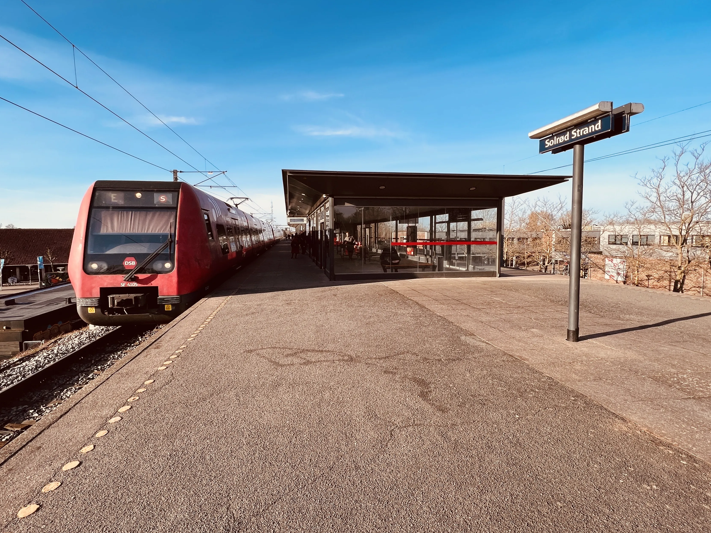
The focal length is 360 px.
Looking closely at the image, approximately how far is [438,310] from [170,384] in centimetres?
533

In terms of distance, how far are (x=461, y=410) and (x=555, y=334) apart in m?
3.31

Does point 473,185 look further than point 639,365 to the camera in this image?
Yes

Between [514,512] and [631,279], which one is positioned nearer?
[514,512]

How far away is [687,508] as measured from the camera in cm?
220

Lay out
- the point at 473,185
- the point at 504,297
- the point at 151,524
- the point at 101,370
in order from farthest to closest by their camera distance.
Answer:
the point at 473,185, the point at 504,297, the point at 101,370, the point at 151,524

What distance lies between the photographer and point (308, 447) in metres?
2.72

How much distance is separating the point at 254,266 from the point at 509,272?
1229 cm

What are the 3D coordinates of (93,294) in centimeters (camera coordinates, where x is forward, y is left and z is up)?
(677, 507, -53)

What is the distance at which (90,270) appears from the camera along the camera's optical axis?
22.1 ft

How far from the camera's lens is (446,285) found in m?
11.8

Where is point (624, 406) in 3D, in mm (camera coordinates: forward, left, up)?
(3423, -2404, -1249)

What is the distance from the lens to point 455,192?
13196 mm

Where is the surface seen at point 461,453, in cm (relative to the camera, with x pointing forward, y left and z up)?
(268, -75, -133)

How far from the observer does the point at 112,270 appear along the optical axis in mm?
6800

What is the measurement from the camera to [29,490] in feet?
7.20

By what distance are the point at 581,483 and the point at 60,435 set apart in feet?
12.4

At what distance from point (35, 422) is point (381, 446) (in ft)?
12.4

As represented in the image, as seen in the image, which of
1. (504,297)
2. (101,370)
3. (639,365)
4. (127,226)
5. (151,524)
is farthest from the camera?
(504,297)

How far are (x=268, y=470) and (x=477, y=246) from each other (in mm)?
13075

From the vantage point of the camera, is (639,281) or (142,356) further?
(639,281)

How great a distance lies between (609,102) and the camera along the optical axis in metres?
4.50

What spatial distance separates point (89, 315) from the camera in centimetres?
678
